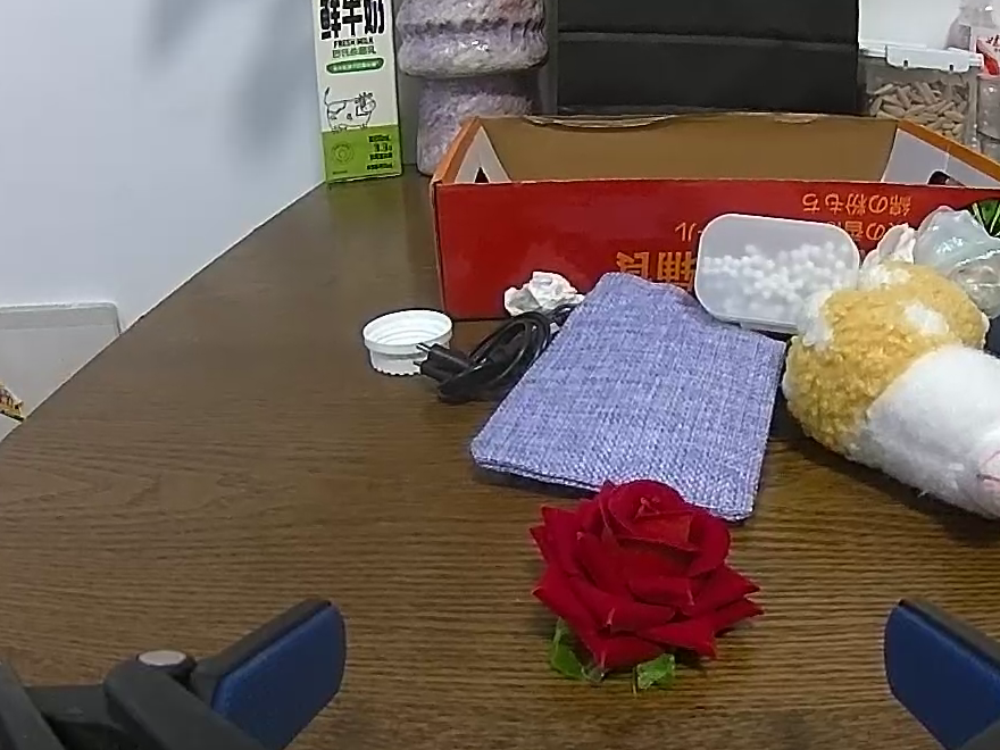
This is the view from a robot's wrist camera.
Prompt: Poking the white container seen at (758, 269) so it moves toward the image's vertical centre line: right or left side?
Response: Right

Prompt: Hauling the yellow-and-white plush animal over to the purple woven pouch, which side of the yellow-and-white plush animal is the leading side, left or right?
Response: Left

Prompt: To tow the yellow-and-white plush animal closer to the centre of the photo, which side of it should the rope be tied to, left or right?
Response: Left

Prompt: Suppose the white container seen at (758, 269) gets bumped rightward in the photo. Does that move it toward the centre?
Response: No

